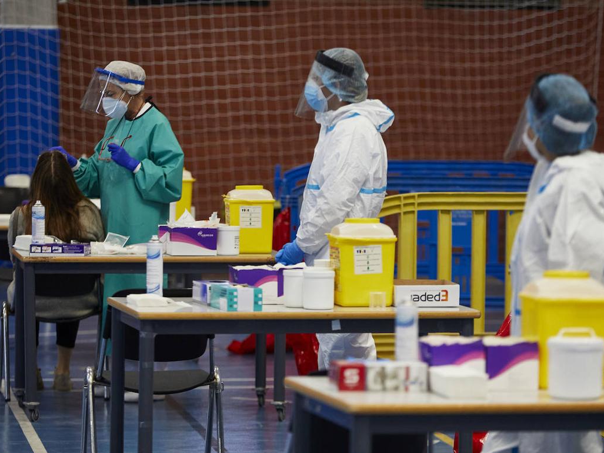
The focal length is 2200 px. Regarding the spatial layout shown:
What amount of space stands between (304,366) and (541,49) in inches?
435

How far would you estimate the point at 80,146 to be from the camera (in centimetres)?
2103

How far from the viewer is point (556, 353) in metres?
5.08

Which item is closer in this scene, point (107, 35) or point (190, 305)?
point (190, 305)

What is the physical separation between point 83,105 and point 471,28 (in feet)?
36.6

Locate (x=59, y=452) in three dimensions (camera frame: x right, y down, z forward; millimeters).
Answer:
(-1037, 965, 9411)

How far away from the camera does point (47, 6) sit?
19.6 metres

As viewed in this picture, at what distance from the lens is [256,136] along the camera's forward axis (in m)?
21.6

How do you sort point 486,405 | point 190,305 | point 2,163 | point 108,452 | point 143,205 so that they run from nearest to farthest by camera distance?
1. point 486,405
2. point 190,305
3. point 108,452
4. point 143,205
5. point 2,163

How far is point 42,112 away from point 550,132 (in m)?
14.4

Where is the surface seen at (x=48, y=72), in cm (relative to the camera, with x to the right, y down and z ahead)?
(-229, -139, 1987)

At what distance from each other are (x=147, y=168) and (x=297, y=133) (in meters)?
10.8

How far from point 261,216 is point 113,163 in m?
1.20

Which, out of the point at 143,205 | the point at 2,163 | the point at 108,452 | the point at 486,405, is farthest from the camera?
the point at 2,163

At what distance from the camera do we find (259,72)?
2139 cm

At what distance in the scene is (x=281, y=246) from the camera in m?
13.2

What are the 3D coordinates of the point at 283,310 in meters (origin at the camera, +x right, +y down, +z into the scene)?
(-0.06, 0.27, 7.17)

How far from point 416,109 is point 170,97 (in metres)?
2.49

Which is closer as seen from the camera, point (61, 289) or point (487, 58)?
point (61, 289)

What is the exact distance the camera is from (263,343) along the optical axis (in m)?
11.1

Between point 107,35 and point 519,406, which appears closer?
point 519,406

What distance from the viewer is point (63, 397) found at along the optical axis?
38.0 feet

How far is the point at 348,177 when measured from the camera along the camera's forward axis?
340 inches
